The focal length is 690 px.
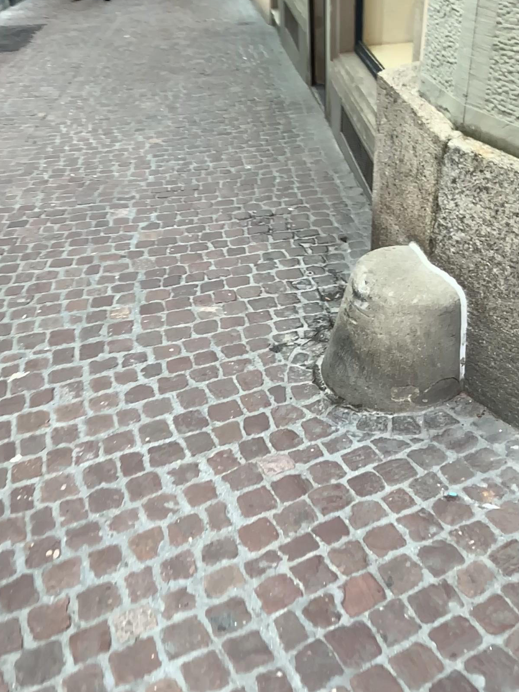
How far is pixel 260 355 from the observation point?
94.9 inches

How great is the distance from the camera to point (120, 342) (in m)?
2.58

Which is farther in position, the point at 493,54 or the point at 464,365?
the point at 464,365

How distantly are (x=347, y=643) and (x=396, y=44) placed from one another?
3741 mm

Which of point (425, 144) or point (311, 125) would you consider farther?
point (311, 125)

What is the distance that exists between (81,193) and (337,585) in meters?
3.01

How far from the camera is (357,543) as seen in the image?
1686 mm

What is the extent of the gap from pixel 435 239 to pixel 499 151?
15.4 inches

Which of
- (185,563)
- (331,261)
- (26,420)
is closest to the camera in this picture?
(185,563)

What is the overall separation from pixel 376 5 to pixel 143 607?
389cm

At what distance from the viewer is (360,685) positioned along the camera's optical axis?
1.40 m

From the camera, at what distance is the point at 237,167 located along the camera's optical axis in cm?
409

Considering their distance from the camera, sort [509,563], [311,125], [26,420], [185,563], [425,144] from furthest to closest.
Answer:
[311,125], [26,420], [425,144], [185,563], [509,563]

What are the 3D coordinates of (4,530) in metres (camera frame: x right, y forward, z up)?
(-0.68, 1.85, -0.49)

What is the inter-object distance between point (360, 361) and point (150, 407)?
69 centimetres

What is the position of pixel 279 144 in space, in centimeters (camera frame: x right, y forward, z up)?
(13, 438, 129)

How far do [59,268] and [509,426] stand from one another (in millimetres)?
2108

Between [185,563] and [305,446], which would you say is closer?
[185,563]

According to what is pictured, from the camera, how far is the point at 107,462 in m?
2.04

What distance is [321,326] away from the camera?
8.36 feet

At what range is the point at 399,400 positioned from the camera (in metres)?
2.07

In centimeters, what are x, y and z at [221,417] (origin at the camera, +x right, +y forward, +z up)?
(-12, 215, -22)

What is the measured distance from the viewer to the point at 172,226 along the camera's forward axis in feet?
11.3
